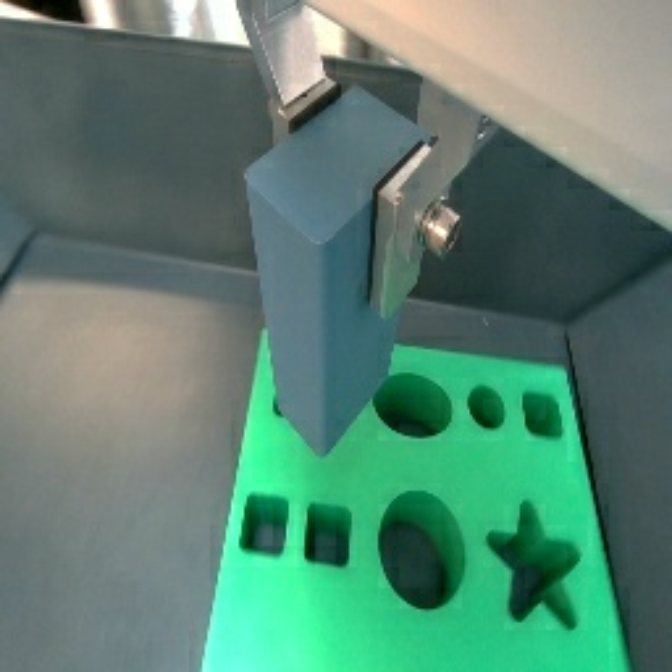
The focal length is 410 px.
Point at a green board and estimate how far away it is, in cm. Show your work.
Position in the image: (452, 526)
Edges: (232, 504), (591, 504)
Size in pixels = 591 − 232 = 359 px
Real size ≈ 23.1 cm
Depth = focal length × real size / size in pixels = 410 × 23.1 / 359 = 26.4 cm
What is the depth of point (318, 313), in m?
0.120
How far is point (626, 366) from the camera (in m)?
0.327
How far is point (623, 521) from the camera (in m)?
0.295
